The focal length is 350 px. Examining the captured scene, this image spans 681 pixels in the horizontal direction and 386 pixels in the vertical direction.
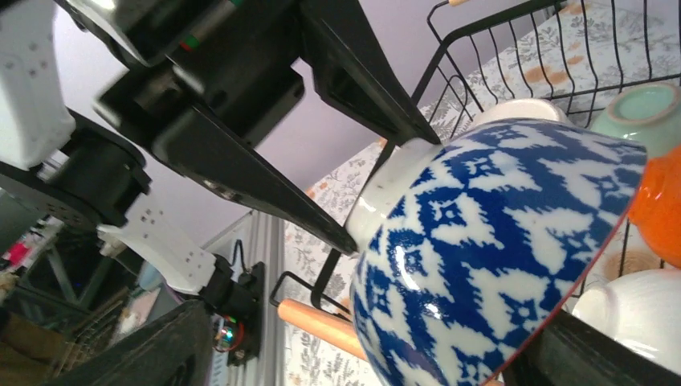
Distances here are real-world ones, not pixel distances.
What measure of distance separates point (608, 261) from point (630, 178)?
0.343 metres

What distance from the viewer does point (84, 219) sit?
13.73 inches

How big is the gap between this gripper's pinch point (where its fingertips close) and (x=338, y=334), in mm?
148

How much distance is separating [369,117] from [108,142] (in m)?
0.329

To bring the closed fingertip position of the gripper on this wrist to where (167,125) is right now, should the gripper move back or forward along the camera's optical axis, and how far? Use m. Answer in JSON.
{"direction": "forward", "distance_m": 0.027}

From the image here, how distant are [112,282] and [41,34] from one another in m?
3.880

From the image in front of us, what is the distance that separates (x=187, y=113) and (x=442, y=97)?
2.111 ft

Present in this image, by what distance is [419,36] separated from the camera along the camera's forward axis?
670mm

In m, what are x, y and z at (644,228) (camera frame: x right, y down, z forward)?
(0.237, 0.026, 0.268)

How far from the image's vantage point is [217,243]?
90.0 cm

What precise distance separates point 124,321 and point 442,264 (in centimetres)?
113.0

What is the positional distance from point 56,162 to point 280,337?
386 millimetres

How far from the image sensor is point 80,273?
3280 mm

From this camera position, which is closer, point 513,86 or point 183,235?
point 183,235

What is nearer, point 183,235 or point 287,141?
point 183,235

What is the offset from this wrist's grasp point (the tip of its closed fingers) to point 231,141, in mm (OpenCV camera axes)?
(-39, -52, 22)

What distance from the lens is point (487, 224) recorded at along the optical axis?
0.075 meters

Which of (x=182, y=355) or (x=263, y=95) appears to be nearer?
(x=182, y=355)

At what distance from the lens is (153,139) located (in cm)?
12.1

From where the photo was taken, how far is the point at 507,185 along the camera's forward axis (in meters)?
0.078

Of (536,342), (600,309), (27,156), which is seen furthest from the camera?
(27,156)

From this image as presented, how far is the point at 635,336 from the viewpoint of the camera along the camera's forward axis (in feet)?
0.664

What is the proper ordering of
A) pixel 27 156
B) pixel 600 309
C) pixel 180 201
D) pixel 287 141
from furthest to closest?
pixel 180 201, pixel 287 141, pixel 27 156, pixel 600 309

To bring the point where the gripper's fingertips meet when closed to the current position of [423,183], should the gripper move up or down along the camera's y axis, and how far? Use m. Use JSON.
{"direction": "up", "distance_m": 0.037}

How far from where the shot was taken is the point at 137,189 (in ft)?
1.311

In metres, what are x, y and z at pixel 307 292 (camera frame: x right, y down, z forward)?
(-0.059, 0.162, 0.584)

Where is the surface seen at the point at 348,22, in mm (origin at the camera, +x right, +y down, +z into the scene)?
(2, -65, 129)
